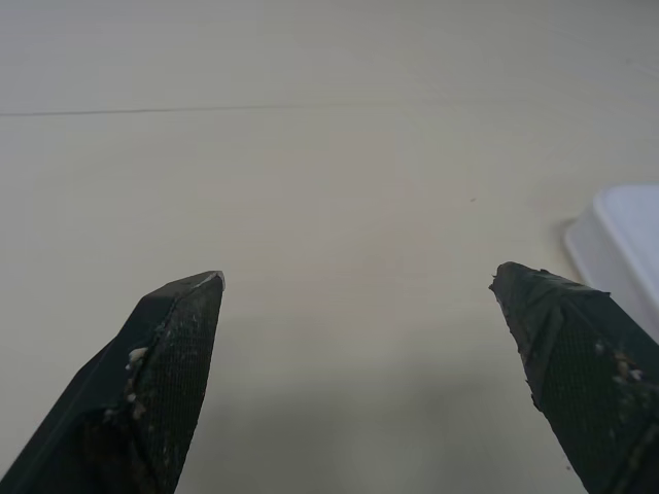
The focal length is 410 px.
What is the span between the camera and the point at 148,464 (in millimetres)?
61

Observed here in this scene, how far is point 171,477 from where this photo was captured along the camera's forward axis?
2.68 inches

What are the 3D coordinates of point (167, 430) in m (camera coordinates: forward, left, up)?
(0.067, 0.027, -0.030)

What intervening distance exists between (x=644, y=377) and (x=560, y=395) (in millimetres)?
16

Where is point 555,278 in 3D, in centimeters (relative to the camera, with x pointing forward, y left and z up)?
(8.3, -4.6, -0.6)

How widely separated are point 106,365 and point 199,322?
24 millimetres

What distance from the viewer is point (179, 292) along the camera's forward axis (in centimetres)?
7.7

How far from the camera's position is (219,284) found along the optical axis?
10.1cm

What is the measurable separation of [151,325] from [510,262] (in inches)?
3.17

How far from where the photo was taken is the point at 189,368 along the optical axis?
0.254 ft

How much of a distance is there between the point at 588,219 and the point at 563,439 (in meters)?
0.129

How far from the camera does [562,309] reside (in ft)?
0.241

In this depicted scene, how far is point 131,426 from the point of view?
57 millimetres

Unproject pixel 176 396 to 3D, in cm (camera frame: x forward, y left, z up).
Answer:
(7.0, 2.7, -2.6)

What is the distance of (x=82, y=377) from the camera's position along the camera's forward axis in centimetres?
6.0

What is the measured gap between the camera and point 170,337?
69 mm

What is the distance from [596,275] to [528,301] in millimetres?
110

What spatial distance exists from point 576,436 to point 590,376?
0.55 inches
